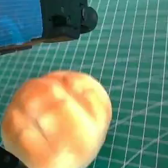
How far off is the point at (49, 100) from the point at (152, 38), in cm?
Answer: 12 centimetres
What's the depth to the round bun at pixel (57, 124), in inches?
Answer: 6 inches
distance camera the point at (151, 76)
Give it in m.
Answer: 0.21 metres
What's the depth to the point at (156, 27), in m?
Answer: 0.23 metres
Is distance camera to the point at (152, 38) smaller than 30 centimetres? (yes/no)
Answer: yes
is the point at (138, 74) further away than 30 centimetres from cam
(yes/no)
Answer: no
